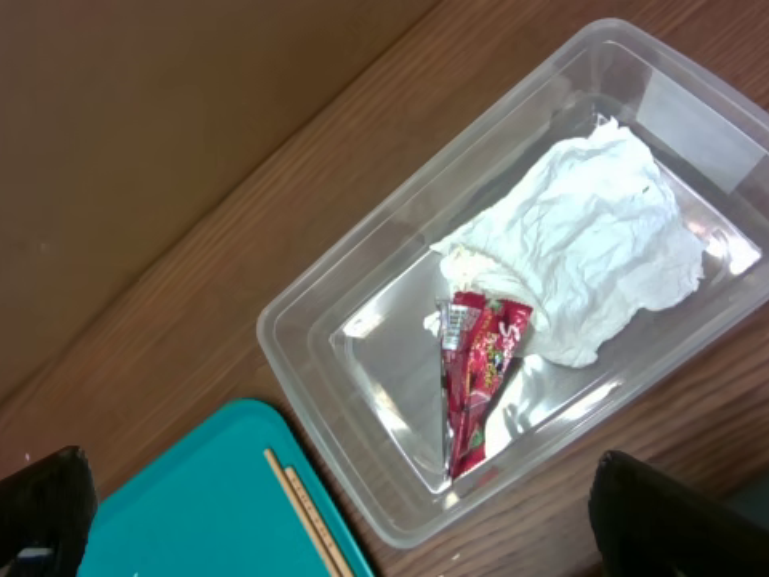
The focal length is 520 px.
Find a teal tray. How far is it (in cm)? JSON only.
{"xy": [201, 520], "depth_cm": 48.2}
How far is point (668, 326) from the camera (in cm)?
36.5
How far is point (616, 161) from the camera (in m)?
0.38
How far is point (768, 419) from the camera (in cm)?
33.5
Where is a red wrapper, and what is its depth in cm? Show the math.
Pixel: (484, 321)
Edges: (450, 474), (489, 301)
Span in the image = sqrt((489 - 450)^2 + (474 - 301)^2) = 177 px
Actual span ≈ 12.8 cm
Depth = focal length * actual span / span in the image = 520 * 12.8 / 177 = 37.6 cm
